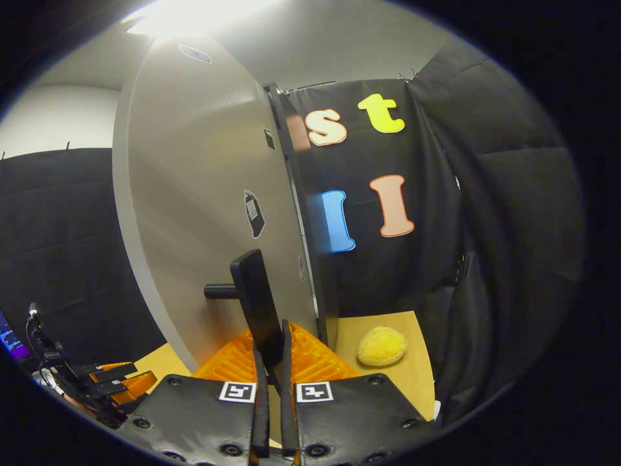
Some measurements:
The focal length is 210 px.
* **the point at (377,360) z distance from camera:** 20.4 in
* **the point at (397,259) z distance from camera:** 36.3 in
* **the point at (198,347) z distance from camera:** 3.4 in
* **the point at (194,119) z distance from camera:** 4.6 in
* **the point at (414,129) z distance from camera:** 32.5 in
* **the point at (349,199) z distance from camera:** 36.1 in
